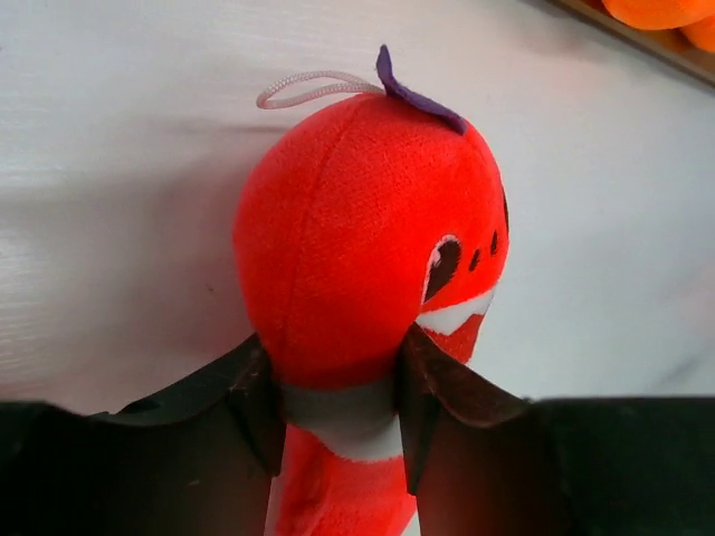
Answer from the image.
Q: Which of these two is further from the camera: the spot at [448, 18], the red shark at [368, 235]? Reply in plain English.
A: My answer is the spot at [448, 18].
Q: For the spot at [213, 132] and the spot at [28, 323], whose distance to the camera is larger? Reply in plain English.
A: It's the spot at [213, 132].
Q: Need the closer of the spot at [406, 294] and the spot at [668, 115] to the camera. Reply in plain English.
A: The spot at [406, 294] is the nearer one.
